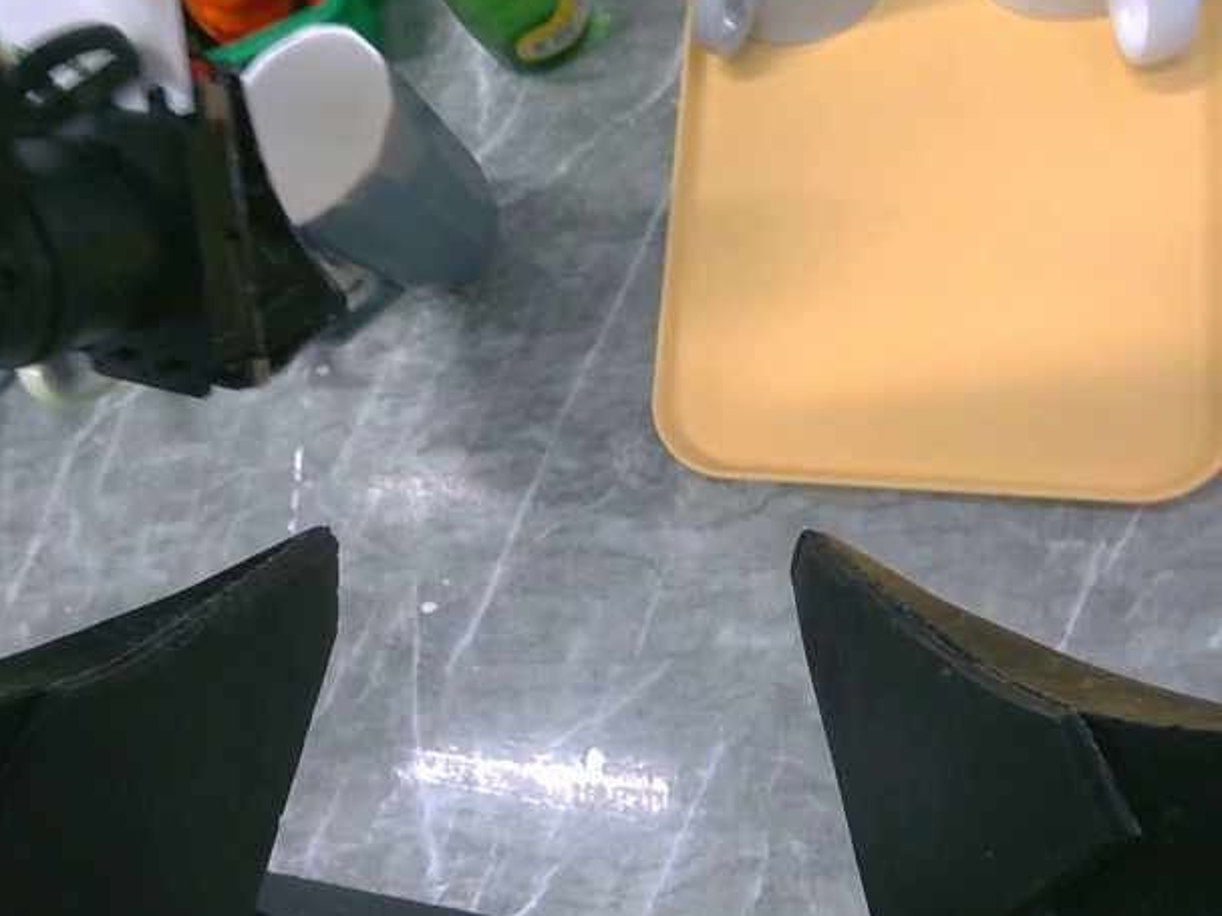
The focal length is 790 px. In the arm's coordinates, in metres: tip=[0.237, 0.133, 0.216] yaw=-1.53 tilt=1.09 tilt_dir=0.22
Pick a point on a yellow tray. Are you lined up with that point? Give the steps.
Yellow tray: at (947, 234)
Where the gripper would land if it went straight down: (740, 580)
Offset right in the image ≈ 0.093 m
Offset up in the image ≈ 0.146 m
Image right, in the arm's axes = (cos(yaw), sin(yaw)) = (cos(-1.53), sin(-1.53)) = (0.041, -0.999)
Image up, in the arm's axes = (-sin(yaw), cos(yaw)) = (0.999, 0.041)
Move = offset right × image right + offset up × image up = 0.093 × (0.041, -0.999) + 0.146 × (0.999, 0.041) = (0.150, -0.087) m
New position = tip + move = (0.237, 0.133) + (0.150, -0.087) = (0.387, 0.046) m
Length of the move = √(0.150² + (-0.087)²) = 0.173 m
Lined up (within 0.02 m)? 0.173 ≥ 0.02, so no
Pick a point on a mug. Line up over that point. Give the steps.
Mug: at (782, 9)
Where the gripper would land if it went straight down: (740, 580)
Offset right in the image ≈ 0.031 m
Offset up in the image ≈ 0.253 m
Image right, in the arm's axes = (cos(yaw), sin(yaw)) = (cos(-1.53), sin(-1.53)) = (0.041, -0.999)
Image up, in the arm's axes = (-sin(yaw), cos(yaw)) = (0.999, 0.041)
Move = offset right × image right + offset up × image up = 0.031 × (0.041, -0.999) + 0.253 × (0.999, 0.041) = (0.254, -0.021) m
New position = tip + move = (0.237, 0.133) + (0.254, -0.021) = (0.491, 0.112) m
Length of the move = √(0.254² + (-0.021)²) = 0.255 m
Lined up to begin with (within 0.02 m)? 0.255 ≥ 0.02, so no
